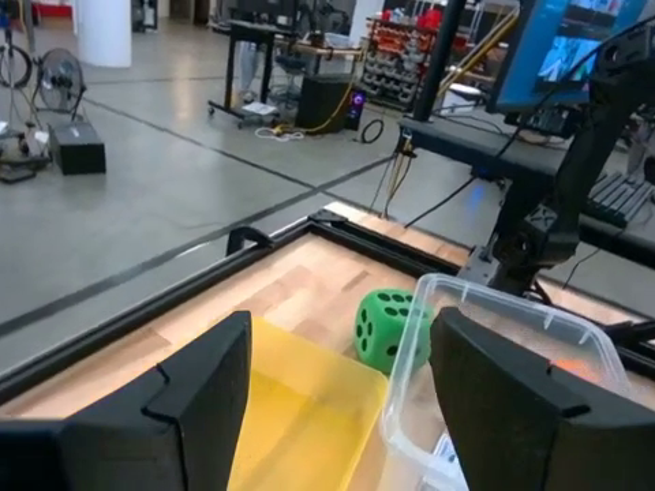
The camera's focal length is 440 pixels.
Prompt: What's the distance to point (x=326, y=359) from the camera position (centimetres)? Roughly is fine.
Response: 47 centimetres

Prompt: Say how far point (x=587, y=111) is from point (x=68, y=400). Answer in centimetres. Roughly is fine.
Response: 70 centimetres

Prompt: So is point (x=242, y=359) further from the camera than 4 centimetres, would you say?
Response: Yes

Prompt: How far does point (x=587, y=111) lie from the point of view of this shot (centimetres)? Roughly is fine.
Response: 59 centimetres

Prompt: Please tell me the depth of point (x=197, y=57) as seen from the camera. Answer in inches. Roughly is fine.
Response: 248 inches

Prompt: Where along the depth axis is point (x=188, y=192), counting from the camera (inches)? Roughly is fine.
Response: 121 inches

